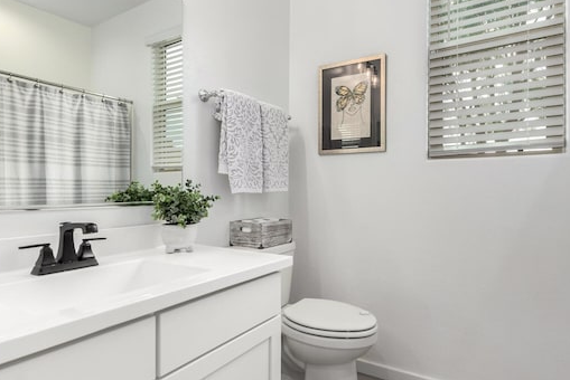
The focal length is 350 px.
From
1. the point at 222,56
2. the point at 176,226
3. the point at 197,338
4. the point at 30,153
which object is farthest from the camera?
the point at 222,56

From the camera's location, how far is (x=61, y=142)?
3.96 feet

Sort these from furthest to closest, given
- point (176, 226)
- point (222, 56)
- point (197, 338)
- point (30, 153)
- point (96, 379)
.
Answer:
1. point (222, 56)
2. point (176, 226)
3. point (30, 153)
4. point (197, 338)
5. point (96, 379)

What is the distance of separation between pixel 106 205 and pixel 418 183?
1.43 m

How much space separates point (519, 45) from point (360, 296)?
150 cm

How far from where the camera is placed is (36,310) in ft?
2.71

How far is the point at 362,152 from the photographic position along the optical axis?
199cm

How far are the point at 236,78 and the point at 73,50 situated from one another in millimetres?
793

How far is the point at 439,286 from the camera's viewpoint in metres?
1.77

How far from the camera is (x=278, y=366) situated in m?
1.23

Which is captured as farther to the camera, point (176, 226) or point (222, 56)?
point (222, 56)

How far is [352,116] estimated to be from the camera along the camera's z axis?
2.03 m

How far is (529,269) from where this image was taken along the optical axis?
155 centimetres

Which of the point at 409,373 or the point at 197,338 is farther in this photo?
the point at 409,373

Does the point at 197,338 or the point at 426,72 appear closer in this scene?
the point at 197,338

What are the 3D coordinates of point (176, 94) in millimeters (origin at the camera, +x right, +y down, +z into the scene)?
(-458, -407, 1538)

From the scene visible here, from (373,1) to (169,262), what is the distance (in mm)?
1737

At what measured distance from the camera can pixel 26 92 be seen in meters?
1.13

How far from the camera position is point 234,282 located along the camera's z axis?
1.01 m

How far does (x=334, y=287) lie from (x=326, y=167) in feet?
2.38

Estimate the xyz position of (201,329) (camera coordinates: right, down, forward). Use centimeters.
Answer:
(-21, 36, 93)

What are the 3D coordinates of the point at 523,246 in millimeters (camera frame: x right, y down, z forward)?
(1095, 260, 1563)

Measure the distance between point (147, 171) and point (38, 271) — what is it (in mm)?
530
